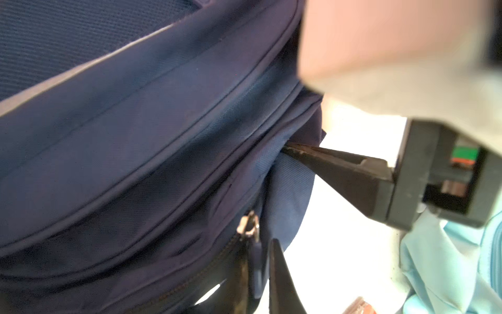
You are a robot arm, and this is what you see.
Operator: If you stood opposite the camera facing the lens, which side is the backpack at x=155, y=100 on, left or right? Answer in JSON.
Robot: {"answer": "right"}
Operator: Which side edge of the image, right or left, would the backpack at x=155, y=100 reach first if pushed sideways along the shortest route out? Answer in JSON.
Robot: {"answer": "left"}
